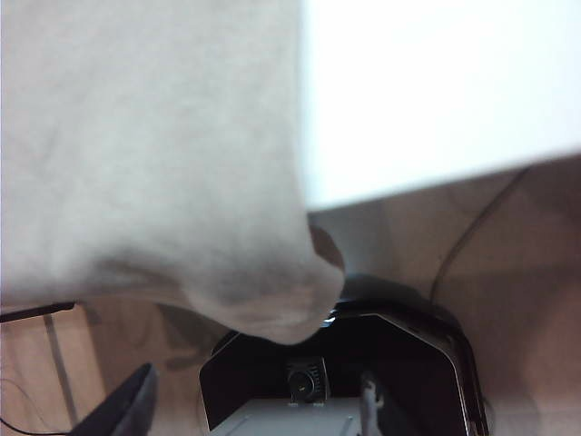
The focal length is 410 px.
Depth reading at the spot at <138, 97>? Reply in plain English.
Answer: It's roughly 4.1 inches from the lens.
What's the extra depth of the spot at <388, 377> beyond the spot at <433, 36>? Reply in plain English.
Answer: It's 26.4 inches deeper.
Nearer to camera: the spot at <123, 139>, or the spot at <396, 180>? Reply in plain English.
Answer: The spot at <396, 180> is closer.
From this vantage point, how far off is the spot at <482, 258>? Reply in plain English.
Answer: Its depth is about 29.0 inches.
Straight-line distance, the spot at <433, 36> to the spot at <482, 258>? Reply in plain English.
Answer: My estimate is 28.9 inches.
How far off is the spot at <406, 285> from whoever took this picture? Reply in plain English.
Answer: It's about 30.5 inches away.
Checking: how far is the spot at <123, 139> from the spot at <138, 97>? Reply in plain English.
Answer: Around 0.5 inches.
